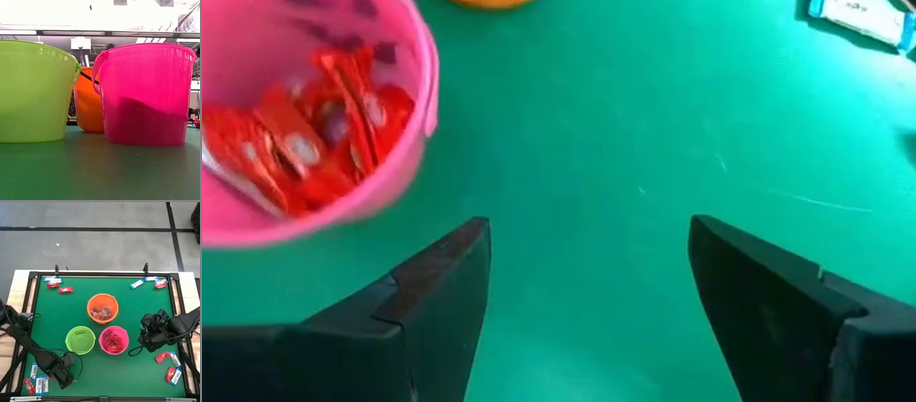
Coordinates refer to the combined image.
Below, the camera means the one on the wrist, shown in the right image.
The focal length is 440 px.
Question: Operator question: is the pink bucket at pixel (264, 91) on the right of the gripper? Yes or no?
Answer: no

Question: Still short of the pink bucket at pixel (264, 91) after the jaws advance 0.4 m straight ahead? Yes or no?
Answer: no

